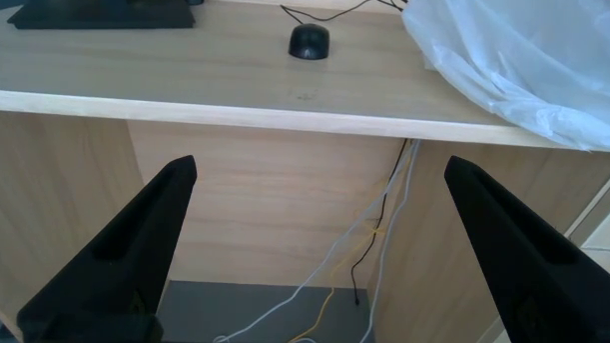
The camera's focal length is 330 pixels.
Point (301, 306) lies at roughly 109.8 centimetres from the camera.
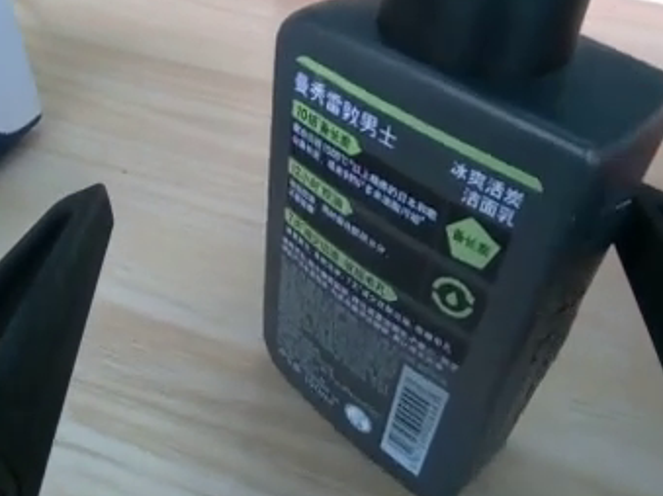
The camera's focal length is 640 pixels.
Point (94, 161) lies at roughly 23.5 centimetres from the camera.
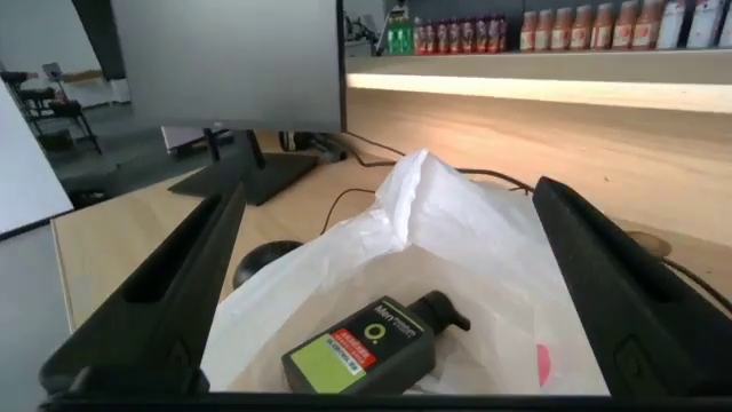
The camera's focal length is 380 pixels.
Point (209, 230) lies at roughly 9.6 centimetres from the camera.
